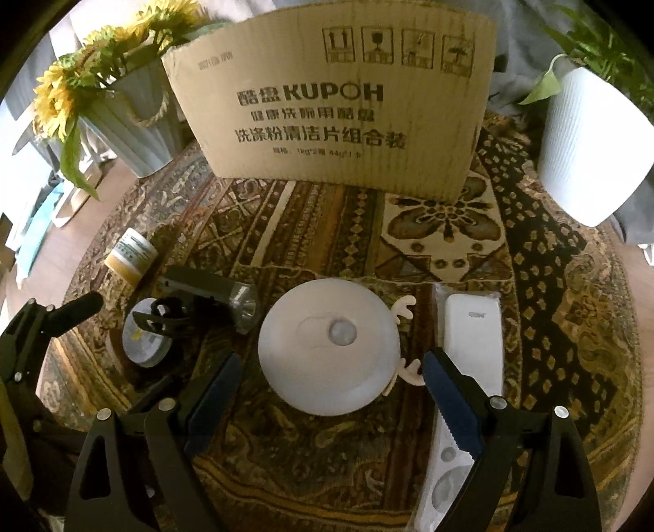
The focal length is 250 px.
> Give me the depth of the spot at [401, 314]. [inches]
5.0
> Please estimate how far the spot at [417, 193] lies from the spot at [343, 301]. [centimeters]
11.4
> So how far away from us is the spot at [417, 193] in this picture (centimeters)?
17.6
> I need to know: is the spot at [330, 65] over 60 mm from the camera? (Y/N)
Y
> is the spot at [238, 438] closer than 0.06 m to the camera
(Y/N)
N
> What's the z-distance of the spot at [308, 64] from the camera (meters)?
0.105
